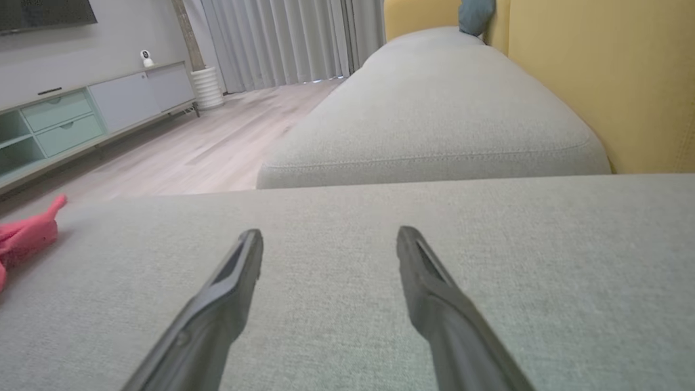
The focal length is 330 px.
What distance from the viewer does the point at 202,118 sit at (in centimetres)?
294.8

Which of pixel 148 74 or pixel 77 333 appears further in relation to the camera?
pixel 148 74

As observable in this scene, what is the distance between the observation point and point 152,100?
8.178 feet

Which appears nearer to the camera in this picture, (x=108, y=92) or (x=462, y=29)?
(x=462, y=29)

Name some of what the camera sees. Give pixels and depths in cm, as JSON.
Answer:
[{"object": "yellow backrest", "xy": [635, 43], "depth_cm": 44.5}, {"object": "low cabinet", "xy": [26, 131], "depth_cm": 169.0}]

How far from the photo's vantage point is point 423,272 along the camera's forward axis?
0.085 meters

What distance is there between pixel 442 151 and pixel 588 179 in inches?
8.35

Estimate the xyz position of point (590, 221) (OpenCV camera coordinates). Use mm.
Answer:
(166, 18, 235)

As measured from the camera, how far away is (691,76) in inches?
14.43

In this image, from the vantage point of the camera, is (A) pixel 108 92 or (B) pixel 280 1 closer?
(A) pixel 108 92

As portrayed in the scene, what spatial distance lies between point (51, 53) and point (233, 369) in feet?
9.643

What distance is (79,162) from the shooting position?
2296 mm

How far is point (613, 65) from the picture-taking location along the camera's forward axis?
50.3cm

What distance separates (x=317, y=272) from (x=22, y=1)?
9.356ft

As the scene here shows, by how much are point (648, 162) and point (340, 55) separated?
135.61 inches

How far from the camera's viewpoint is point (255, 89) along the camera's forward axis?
12.943 feet

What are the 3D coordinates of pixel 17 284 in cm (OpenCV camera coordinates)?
(-30.8, 8.2, 27.9)

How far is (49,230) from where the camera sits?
345mm
